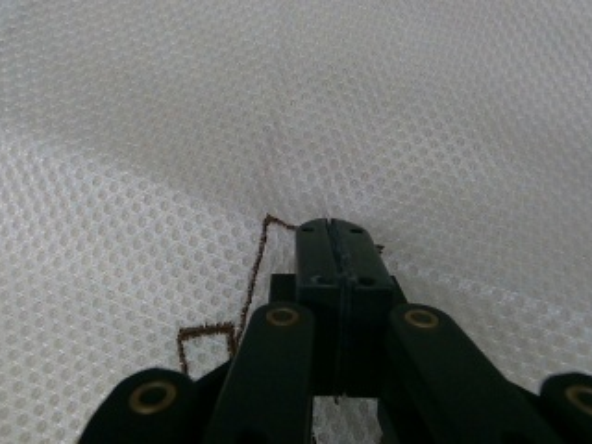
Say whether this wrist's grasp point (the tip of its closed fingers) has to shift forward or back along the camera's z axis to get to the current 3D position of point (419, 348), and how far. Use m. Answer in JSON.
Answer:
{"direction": "back", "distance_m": 0.047}

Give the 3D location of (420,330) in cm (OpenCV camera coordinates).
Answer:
(2.2, 1.9, 7.1)

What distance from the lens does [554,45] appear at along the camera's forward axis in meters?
0.16

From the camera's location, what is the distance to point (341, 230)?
11.1 cm

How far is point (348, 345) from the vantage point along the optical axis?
81mm

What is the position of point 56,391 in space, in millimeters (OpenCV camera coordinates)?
(-79, 56, 129)

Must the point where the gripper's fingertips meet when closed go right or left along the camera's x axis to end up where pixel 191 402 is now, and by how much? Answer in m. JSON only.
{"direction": "left", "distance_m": 0.022}

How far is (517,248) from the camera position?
5.62 inches

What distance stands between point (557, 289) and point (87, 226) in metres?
0.17

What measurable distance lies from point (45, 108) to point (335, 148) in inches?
4.71

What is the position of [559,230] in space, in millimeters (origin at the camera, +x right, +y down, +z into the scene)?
(94, 3, 144)

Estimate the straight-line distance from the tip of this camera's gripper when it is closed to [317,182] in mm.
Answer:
45

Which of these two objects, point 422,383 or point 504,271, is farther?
point 504,271

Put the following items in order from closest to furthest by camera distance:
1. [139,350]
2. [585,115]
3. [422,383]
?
1. [422,383]
2. [139,350]
3. [585,115]

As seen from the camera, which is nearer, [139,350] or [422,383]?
[422,383]

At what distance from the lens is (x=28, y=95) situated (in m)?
0.16

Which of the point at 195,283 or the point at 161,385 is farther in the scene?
the point at 195,283

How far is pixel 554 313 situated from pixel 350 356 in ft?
0.30

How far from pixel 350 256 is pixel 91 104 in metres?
0.13

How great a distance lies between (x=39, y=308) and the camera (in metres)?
0.14

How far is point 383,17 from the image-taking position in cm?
16.7

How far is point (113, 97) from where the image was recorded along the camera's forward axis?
6.44 inches

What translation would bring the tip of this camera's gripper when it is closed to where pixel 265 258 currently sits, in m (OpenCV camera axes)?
(-0.017, 0.004, 0.028)

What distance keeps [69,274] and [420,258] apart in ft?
0.41

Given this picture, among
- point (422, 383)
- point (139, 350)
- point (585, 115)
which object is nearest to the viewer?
point (422, 383)

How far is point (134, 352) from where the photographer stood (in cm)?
13.2

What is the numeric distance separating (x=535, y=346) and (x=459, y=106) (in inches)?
3.60
